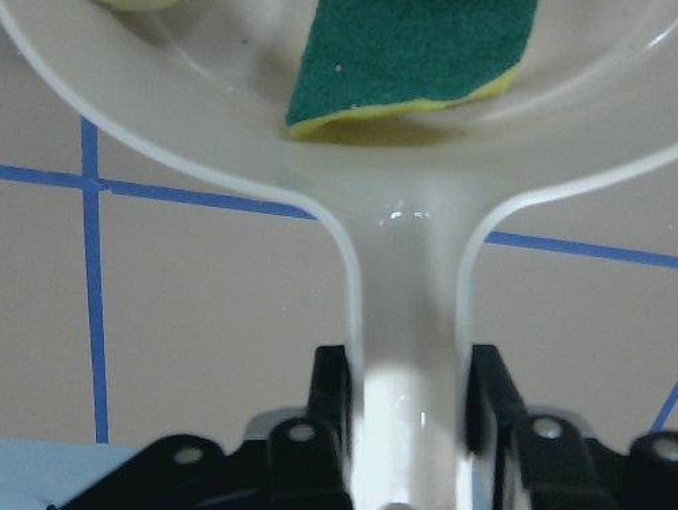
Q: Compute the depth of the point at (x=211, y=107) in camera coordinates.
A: about 181 mm
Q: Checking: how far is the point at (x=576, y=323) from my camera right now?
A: about 460 mm
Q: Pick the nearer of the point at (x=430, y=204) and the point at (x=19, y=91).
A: the point at (x=430, y=204)
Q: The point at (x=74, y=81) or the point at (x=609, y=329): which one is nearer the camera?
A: the point at (x=74, y=81)
